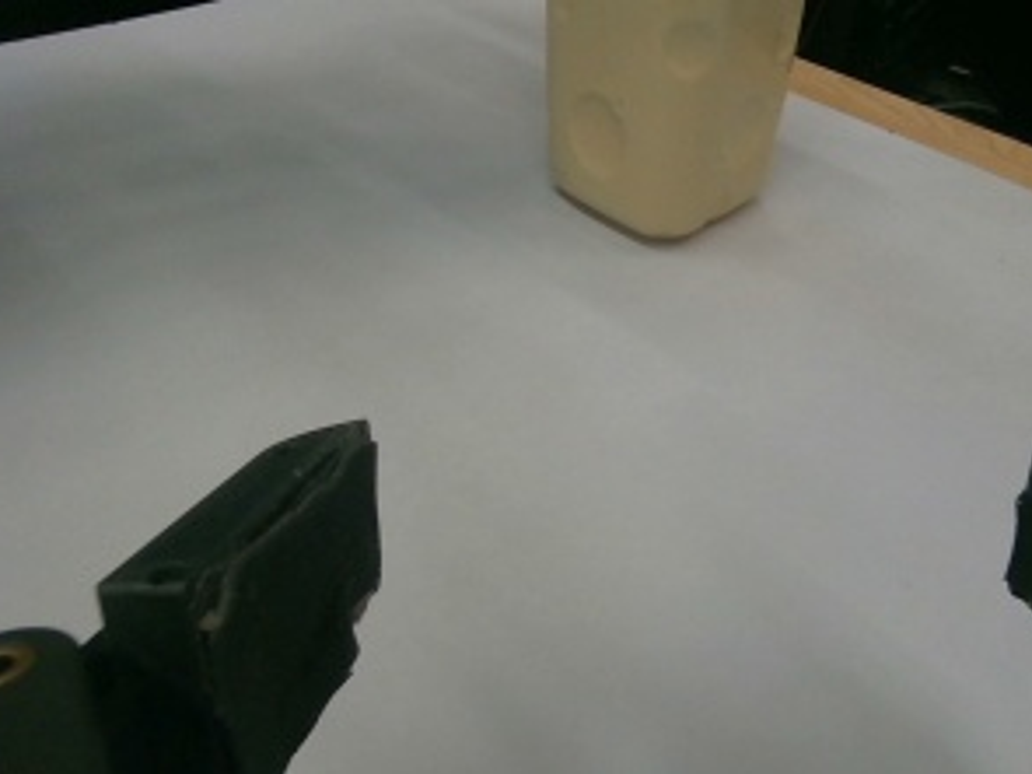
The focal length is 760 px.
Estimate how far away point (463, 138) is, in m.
0.38
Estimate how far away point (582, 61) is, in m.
0.29
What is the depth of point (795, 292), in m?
0.31
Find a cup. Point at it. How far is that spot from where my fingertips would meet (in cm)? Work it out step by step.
Where the fingertips would meet: pixel (678, 464), depth ≈ 11.2 cm
Cup: pixel (669, 106), depth ≈ 27.9 cm
Ahead = object depth - fingertip depth = 27.9 - 11.2 = 16.7 cm
Right of the fingertips ≈ 1.0 cm
Down from the fingertips ≈ -12.1 cm
Total distance = √(ahead² + right² + down²) = √(16.7² + 1.0² + (-12.1)²) = 20.6 cm
